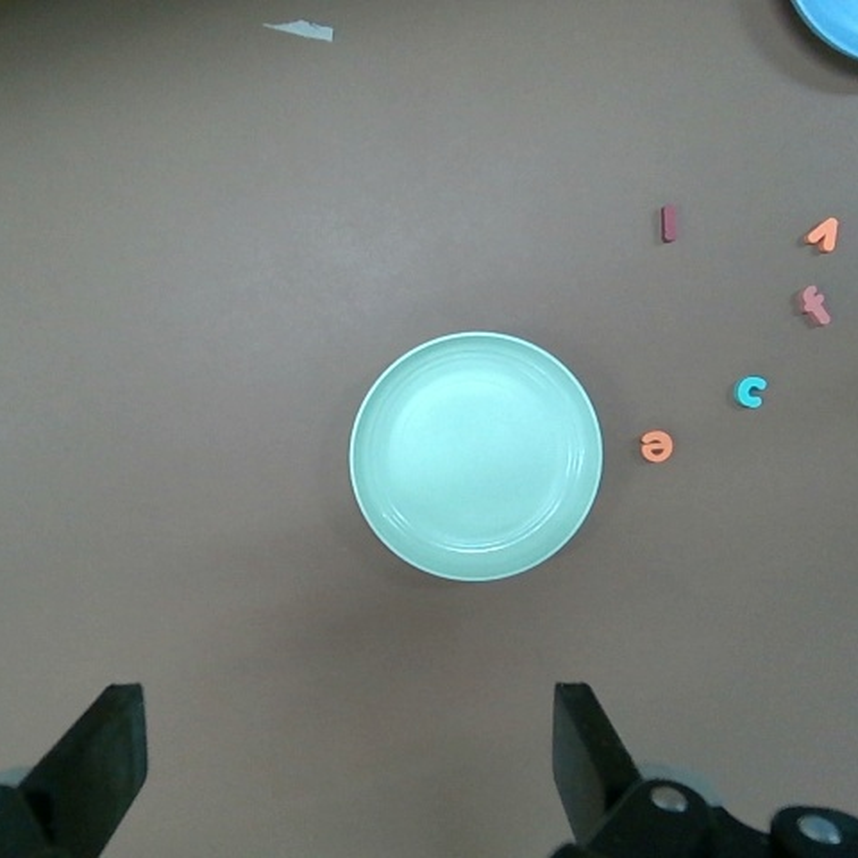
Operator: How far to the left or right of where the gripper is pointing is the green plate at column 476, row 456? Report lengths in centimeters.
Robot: It's 8 centimetres to the right.
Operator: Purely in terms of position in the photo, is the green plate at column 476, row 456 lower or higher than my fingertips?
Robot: In the photo, the green plate at column 476, row 456 appears higher than the fingertips.
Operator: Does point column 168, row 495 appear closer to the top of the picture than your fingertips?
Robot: Yes.
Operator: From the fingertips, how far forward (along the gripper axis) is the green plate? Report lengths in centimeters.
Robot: Close to 40 centimetres.
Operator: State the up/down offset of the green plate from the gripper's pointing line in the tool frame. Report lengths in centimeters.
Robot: Moving 1 centimetre up aligns it.
